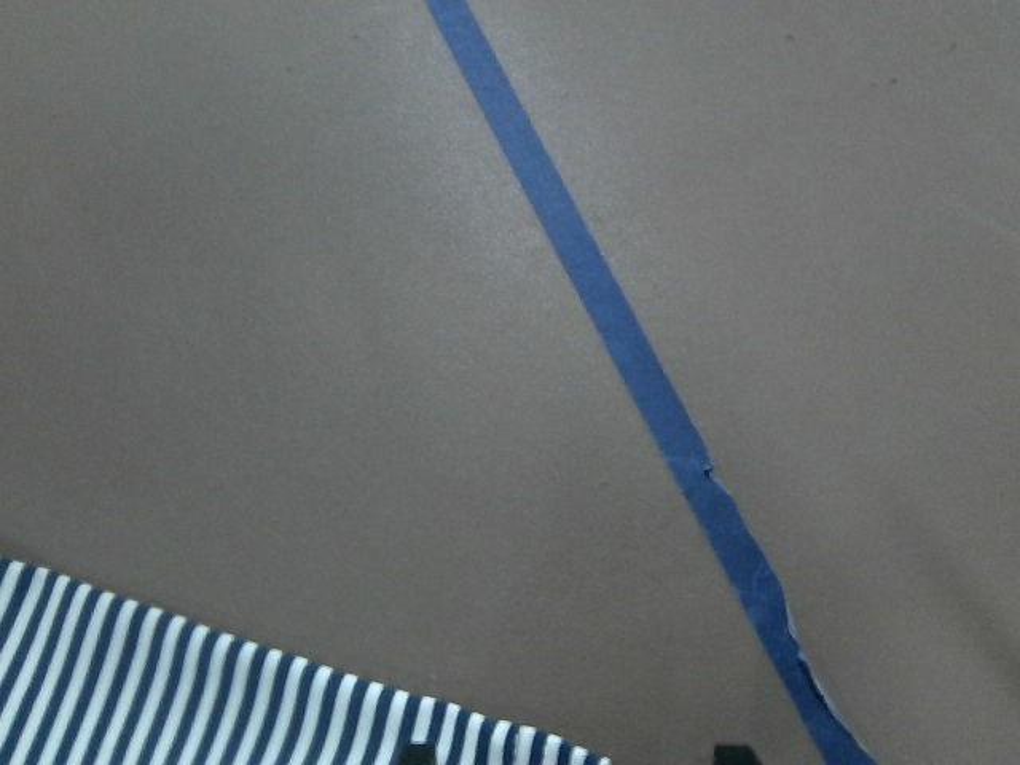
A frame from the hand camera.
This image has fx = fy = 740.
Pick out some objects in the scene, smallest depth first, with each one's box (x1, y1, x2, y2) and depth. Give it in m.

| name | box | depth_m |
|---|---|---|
| striped cloth | [0, 558, 609, 765] | 0.175 |
| blue tape strip | [426, 0, 873, 765] | 0.177 |

